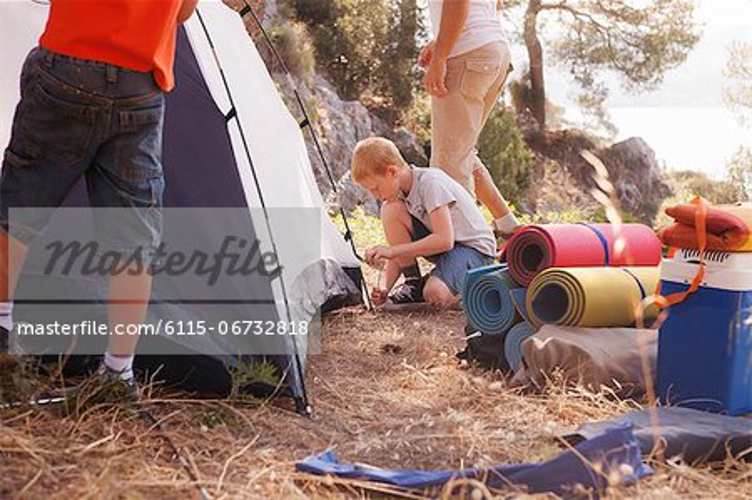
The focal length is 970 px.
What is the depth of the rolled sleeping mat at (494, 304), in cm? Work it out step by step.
Opposite edges: (495, 269), (495, 335)
True size: about 20.5 cm
Apparent size = 335 - 269 = 66 px
Depth = focal length * true size / apparent size = 970 * 20.5 / 66 = 301.3 cm
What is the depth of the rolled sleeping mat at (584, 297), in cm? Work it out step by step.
Opposite edges: (526, 293), (654, 293)
True size: about 36.8 cm
Apparent size = 654 - 526 = 128 px
Depth = focal length * true size / apparent size = 970 * 36.8 / 128 = 278.9 cm
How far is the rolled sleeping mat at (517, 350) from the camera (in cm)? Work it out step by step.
Opposite edges: (530, 322), (510, 370)
True size: about 15.5 cm
Apparent size = sqrt((530 - 510)^2 + (370 - 322)^2) = 52 px
Depth = focal length * true size / apparent size = 970 * 15.5 / 52 = 289.1 cm
